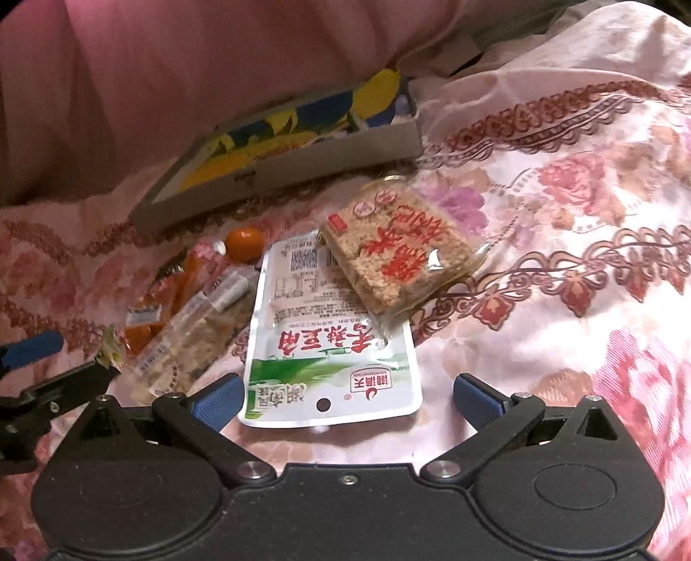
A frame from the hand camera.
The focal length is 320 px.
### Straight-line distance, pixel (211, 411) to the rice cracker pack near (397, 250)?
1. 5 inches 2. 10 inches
1

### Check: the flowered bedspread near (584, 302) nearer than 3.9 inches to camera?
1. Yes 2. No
2

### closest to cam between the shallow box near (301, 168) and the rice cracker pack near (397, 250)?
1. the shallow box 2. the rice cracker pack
2

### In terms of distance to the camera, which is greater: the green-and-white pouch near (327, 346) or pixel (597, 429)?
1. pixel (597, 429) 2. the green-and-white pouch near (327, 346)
2

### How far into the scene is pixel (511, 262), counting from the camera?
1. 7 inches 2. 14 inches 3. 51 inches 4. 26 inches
1

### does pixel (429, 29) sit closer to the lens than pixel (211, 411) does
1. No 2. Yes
1

